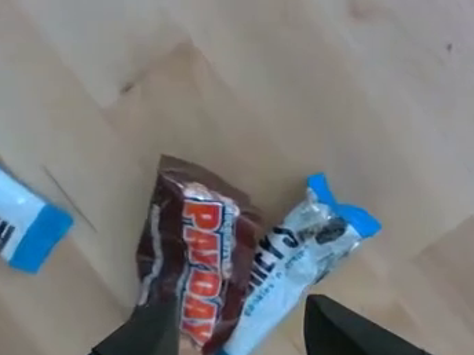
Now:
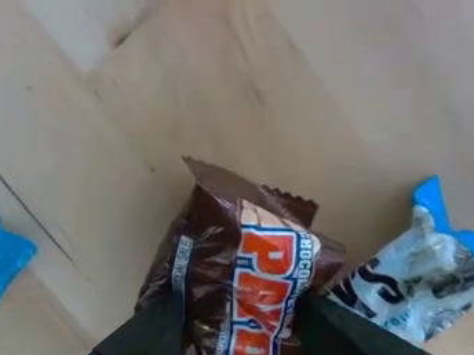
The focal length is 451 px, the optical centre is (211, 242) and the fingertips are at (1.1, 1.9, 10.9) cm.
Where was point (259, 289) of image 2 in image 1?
[198, 239]
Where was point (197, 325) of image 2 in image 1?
[167, 265]
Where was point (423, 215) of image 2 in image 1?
[309, 192]
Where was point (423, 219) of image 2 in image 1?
[309, 194]
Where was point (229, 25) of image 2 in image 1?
[192, 79]
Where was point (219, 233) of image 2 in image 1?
[171, 202]
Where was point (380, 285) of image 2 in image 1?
[284, 235]
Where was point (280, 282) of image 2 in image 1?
[212, 235]
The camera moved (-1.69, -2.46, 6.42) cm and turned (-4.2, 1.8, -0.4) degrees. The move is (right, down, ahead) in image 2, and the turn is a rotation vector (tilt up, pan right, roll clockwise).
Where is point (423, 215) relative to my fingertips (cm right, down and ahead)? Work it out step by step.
Match in image 1: (309, 192)
Lens distortion: small
With the camera's turn undone = (309, 192) rotated by (4.2, -1.8, 0.4) degrees = (296, 159)
Shift in x = 296 - 423 = -127 px
Pixels from centre = 296 - 211 = 85 px
Depth = (focal length * move right - pixels from centre * move ahead) / shift = (451 * (-1.69) - 85 * 6.42) / (-127) = (-762.19 - 545.7) / (-127) = -1307.89 / (-127) = 10.3 cm
Right of the camera = (x - centre x) * depth / focal length = (423 - 211) * 10.3 / 451 = 4.8 cm
Down from the camera = (y - centre y) * depth / focal length = (215 - 242) * 10.3 / 451 = -0.6 cm
From the fingertips = (right, down, depth) - fingertips = (4.8, -0.6, 10.3) - (1.1, 1.9, 10.9) = (3.7, -2.5, -0.6) cm
Between the fingers? no
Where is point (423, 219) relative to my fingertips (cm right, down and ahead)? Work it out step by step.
Match in image 1: (309, 194)
Lens distortion: small
With the camera's turn undone = (309, 194) rotated by (4.2, -1.8, 0.4) degrees = (296, 161)
Shift in x = 296 - 423 = -127 px
Pixels from centre = 296 - 211 = 85 px
Depth = (focal length * move right - pixels from centre * move ahead) / shift = (451 * (-1.69) - 85 * 6.42) / (-127) = (-762.19 - 545.7) / (-127) = -1307.89 / (-127) = 10.3 cm
Right of the camera = (x - centre x) * depth / focal length = (423 - 211) * 10.3 / 451 = 4.8 cm
Down from the camera = (y - centre y) * depth / focal length = (219 - 242) * 10.3 / 451 = -0.5 cm
From the fingertips = (right, down, depth) - fingertips = (4.8, -0.5, 10.3) - (1.1, 1.9, 10.9) = (3.7, -2.4, -0.6) cm
Between the fingers? no
